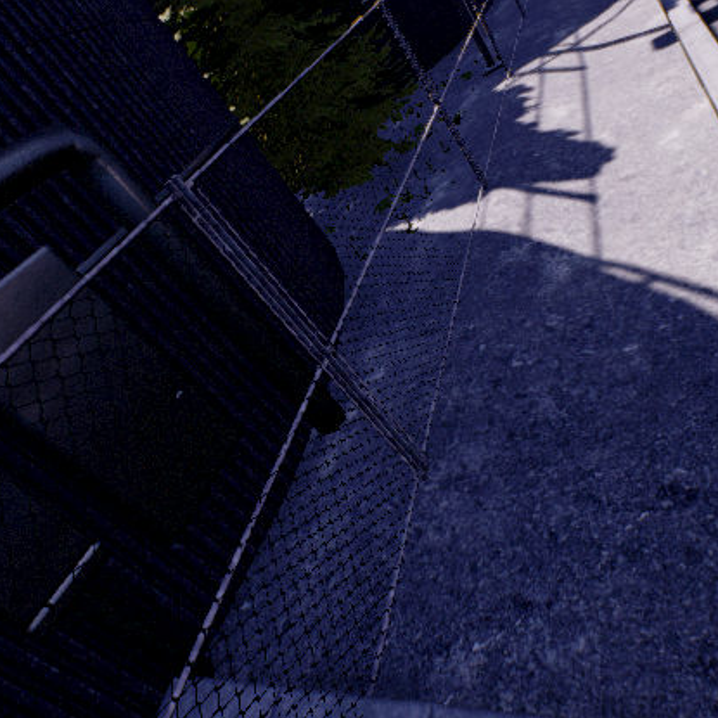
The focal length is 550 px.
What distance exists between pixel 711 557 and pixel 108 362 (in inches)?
172

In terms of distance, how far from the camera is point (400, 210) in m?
9.96

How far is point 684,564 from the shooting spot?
3.41 metres

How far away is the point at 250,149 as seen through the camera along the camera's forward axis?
8.27 meters

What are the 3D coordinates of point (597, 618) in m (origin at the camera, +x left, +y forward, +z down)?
(-1.38, 3.36, 1.47)

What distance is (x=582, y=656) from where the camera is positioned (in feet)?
10.7

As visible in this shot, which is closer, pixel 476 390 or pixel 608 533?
pixel 608 533

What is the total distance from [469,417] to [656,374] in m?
1.60

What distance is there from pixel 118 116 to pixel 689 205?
6.12 metres

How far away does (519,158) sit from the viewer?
8.60m

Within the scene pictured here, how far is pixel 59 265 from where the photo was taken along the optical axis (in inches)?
168

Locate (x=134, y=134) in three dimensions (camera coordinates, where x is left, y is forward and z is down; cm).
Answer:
(235, 559, -237)

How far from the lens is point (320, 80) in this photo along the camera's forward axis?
10.7m

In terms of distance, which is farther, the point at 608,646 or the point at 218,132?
the point at 218,132

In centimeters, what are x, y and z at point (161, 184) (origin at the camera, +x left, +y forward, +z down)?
(207, 567, -186)

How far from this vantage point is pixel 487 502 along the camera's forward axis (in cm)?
439

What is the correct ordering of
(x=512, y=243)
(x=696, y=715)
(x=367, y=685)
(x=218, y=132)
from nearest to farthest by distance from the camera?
1. (x=696, y=715)
2. (x=367, y=685)
3. (x=512, y=243)
4. (x=218, y=132)

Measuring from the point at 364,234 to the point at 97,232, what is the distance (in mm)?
5946

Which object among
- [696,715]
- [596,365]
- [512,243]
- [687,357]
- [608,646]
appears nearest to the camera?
[696,715]

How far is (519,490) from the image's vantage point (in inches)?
170

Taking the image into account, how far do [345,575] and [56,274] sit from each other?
10.8 feet

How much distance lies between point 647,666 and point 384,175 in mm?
10736
